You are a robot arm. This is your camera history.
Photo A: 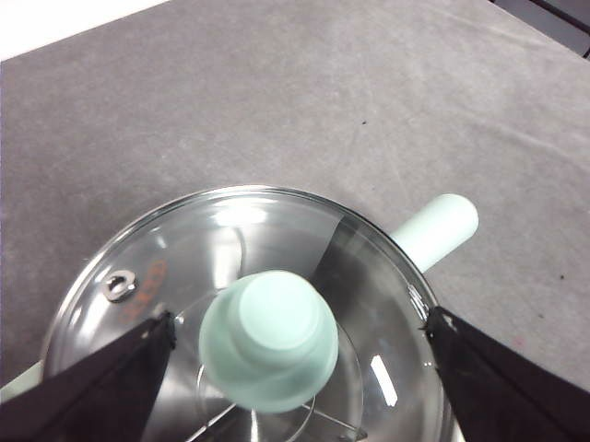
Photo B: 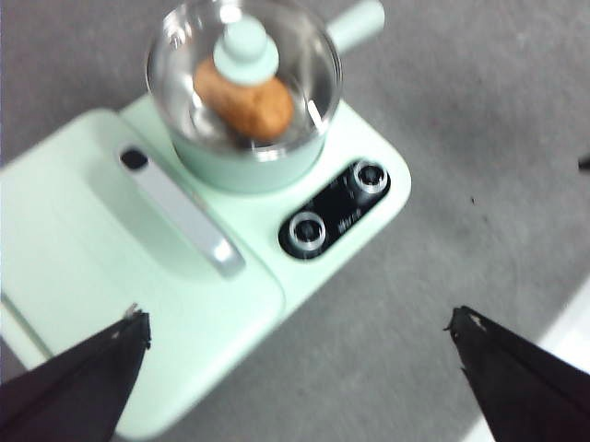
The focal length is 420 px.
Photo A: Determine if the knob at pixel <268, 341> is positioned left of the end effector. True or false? true
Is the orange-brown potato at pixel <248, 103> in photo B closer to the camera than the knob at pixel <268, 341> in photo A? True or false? false
